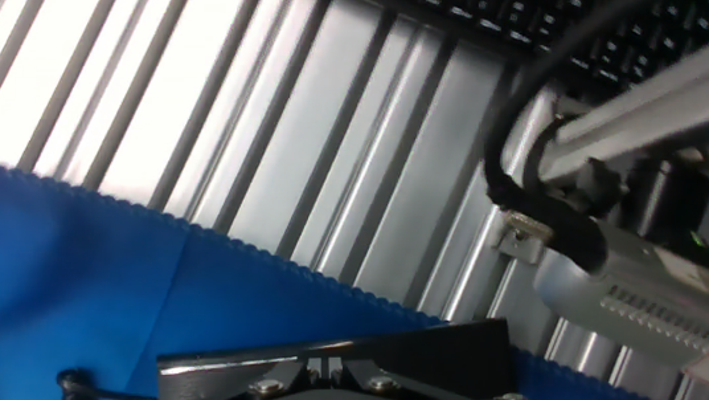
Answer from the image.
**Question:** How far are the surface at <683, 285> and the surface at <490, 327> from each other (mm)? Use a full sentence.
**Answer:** The distance separating the surface at <683, 285> and the surface at <490, 327> is roughly 159 millimeters.

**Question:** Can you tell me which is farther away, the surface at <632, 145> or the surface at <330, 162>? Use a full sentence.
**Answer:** Looking at the surface at <632, 145> and the surface at <330, 162>, the one further back is the surface at <330, 162>.

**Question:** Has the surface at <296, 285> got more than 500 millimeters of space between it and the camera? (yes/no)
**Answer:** no

